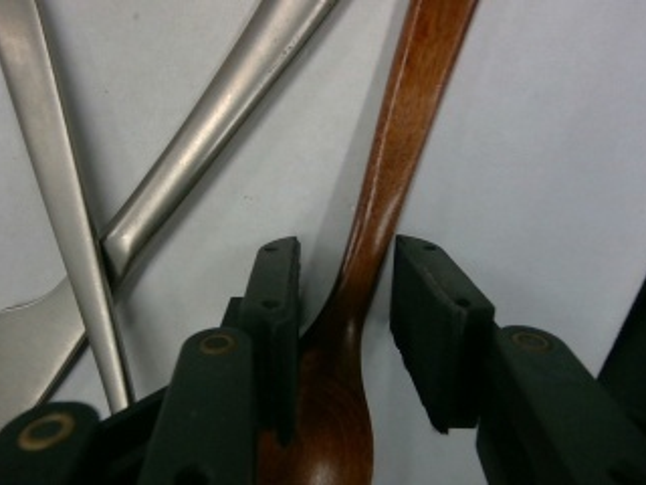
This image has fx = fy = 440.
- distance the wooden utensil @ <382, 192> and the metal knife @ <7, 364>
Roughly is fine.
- About 10 cm apart.
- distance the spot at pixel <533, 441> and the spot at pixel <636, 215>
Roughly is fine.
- About 9 cm apart.
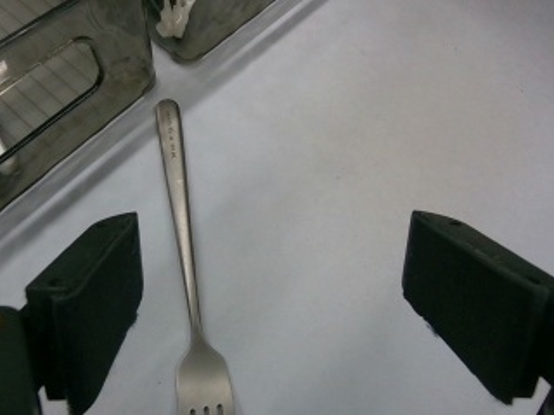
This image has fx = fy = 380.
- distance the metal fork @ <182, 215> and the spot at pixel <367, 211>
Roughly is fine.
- About 10 cm apart.
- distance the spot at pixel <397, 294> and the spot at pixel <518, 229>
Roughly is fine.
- About 8 cm apart.
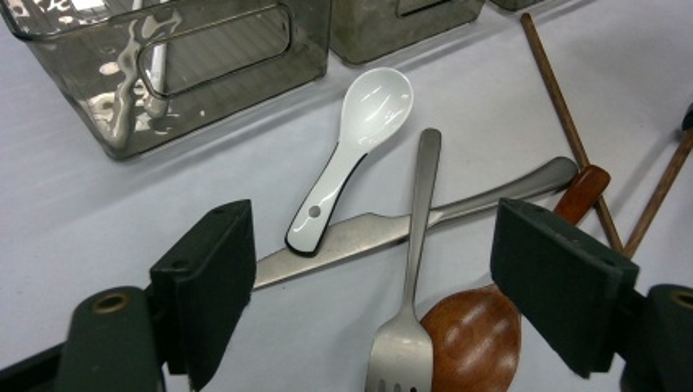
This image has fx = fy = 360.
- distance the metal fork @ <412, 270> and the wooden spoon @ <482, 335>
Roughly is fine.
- About 4 cm apart.
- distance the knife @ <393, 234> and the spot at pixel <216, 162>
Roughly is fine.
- About 11 cm apart.
